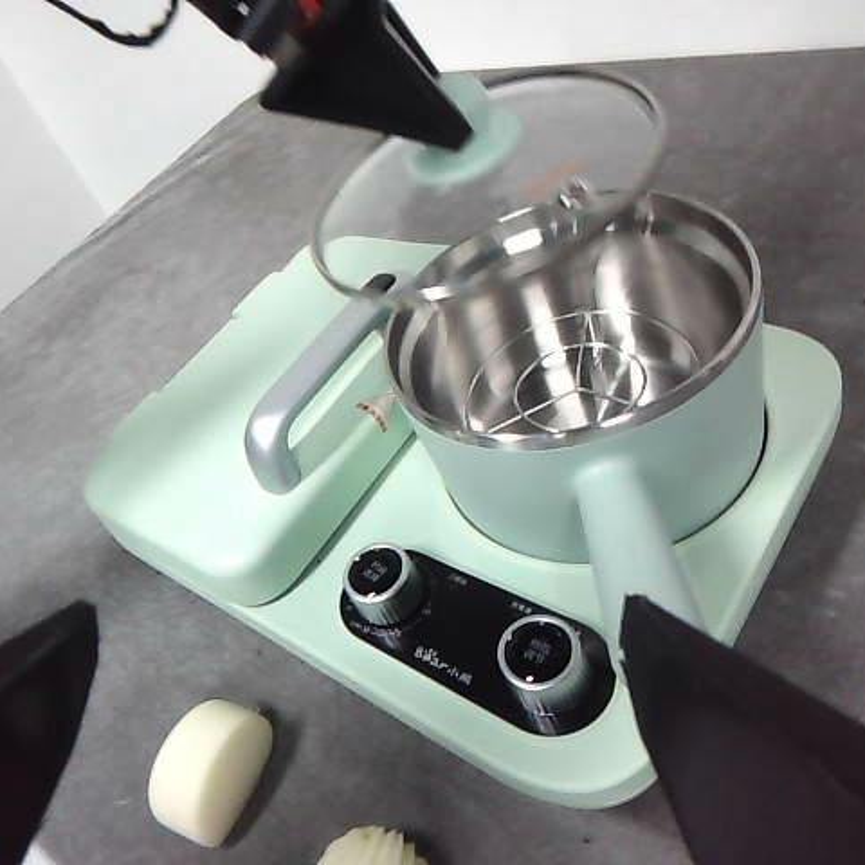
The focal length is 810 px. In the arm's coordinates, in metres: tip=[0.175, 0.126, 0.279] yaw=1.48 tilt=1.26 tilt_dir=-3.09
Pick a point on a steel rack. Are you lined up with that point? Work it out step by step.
Steel rack: pixel (579, 370)
Where the gripper would land if lowered vertically: below the image
Gap right in the image ≈ 0.045 m
Gap up in the image ≈ 0.209 m
Image right, in the arm's axes = (cos(yaw), sin(yaw)) = (cos(1.48), sin(1.48)) = (0.091, 0.996)
Image up, in the arm's axes = (-sin(yaw), cos(yaw)) = (-0.996, 0.091)
Move = gap right * image right + gap up * image up = 0.045 * (0.091, 0.996) + 0.209 * (-0.996, 0.091) = (-0.204, 0.064) m
New position = tip + move = (0.175, 0.126) + (-0.204, 0.064) = (-0.029, 0.190) m
Distance to move = sqrt((-0.204)^2 + 0.064^2) = 0.214 m
Lined up (within 0.02 m)? 0.214 >= 0.02, so no
